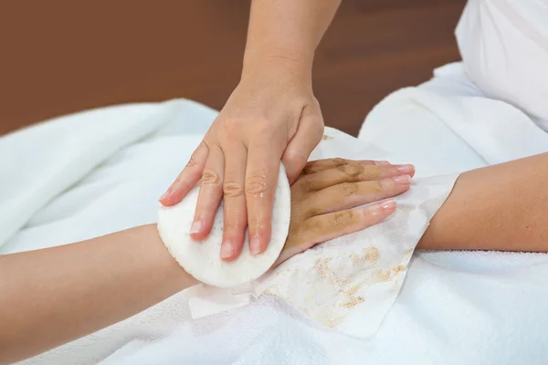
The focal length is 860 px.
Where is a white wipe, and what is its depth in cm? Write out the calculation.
Location: (211, 245)
Endpoints: (166, 246), (287, 233)
Span in the image = √((287 - 166)² + (246 - 233)²) = 122 px
Actual span ≈ 10.0 cm
Depth = focal length · actual span / span in the image = 860 · 10.0 / 122 = 70.5 cm
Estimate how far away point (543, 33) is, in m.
0.832
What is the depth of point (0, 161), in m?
0.895
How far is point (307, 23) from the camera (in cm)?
86.7
